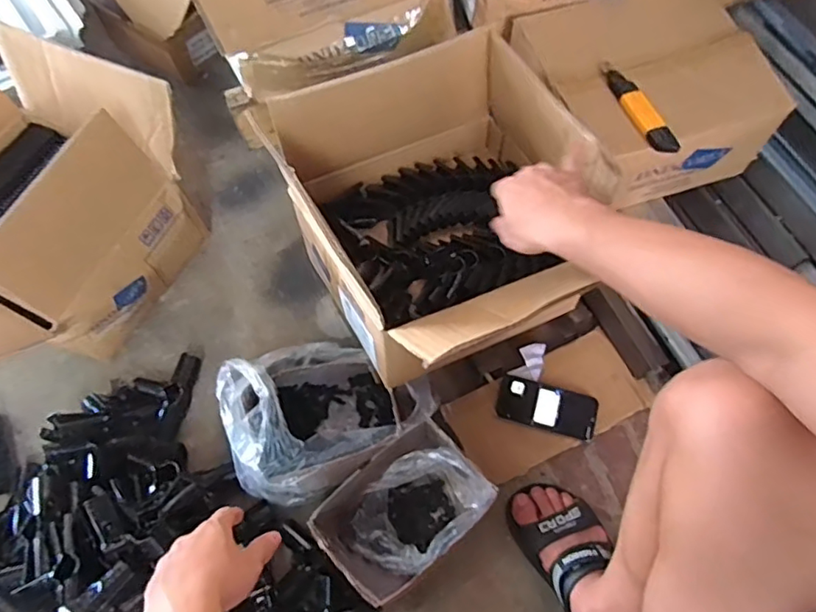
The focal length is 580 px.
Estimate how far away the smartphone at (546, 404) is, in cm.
85.5
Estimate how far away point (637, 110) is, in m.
0.781
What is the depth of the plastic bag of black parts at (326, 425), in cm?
80.6
